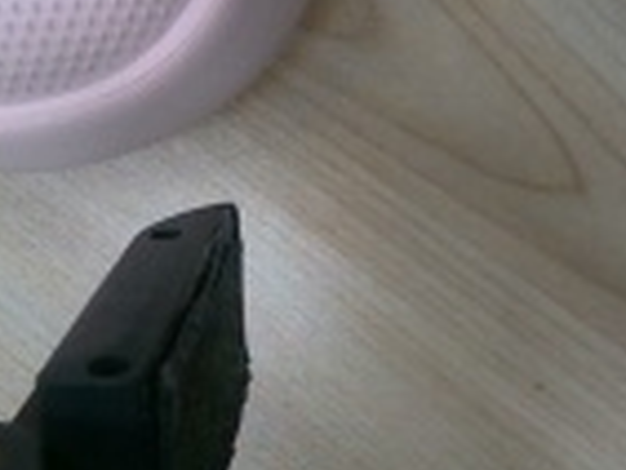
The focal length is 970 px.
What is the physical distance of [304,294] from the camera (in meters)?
0.154

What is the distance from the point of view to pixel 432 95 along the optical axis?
14.6cm

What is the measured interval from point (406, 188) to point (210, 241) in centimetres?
5.9

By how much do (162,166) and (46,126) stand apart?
0.093ft

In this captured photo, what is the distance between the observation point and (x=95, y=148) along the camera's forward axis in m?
0.131

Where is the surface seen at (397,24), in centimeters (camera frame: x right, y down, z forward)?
(1.3, -3.2, 14.5)

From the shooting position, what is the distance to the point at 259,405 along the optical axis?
158 millimetres

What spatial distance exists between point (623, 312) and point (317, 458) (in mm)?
54

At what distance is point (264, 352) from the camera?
0.156 m

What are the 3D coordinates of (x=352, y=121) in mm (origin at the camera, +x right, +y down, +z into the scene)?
(6, -18, 148)

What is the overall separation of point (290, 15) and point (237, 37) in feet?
0.033

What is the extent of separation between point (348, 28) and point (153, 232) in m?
0.061

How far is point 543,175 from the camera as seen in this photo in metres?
0.146

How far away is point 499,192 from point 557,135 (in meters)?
0.012

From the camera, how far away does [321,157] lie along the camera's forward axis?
0.492 ft

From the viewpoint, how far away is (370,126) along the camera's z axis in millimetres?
148

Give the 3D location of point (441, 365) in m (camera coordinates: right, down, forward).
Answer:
(0.021, 0.021, 0.153)

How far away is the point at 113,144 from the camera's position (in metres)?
0.131
